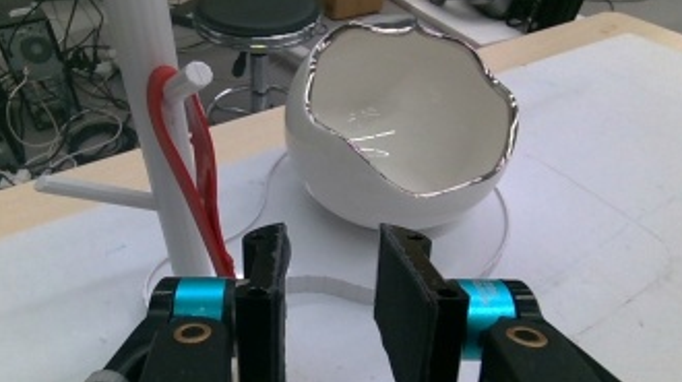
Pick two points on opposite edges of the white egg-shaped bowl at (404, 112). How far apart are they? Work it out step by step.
Actual size ≈ 13.3 cm
Edges: (286, 124), (517, 124)
Size in the image = 517 - 286 = 231 px
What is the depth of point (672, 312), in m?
0.270
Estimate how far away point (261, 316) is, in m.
0.079
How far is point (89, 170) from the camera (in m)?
0.376
